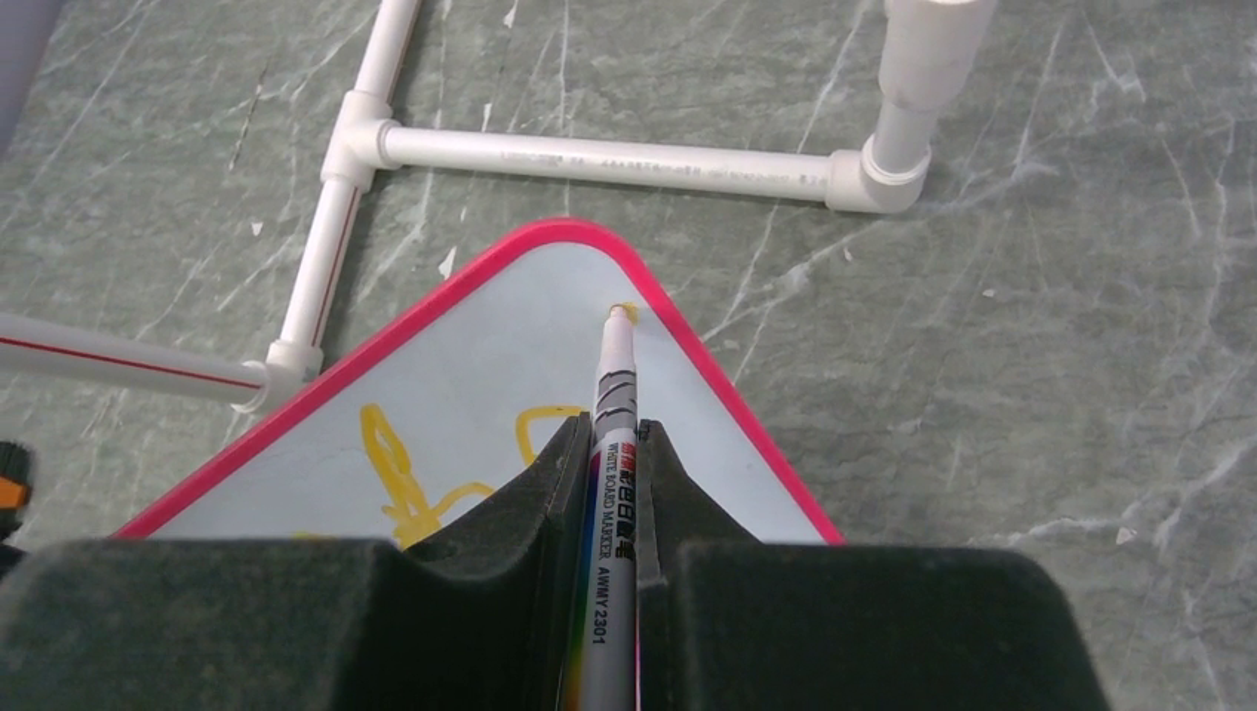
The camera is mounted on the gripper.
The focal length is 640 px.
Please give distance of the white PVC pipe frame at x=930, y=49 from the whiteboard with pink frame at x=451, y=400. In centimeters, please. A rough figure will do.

21 cm

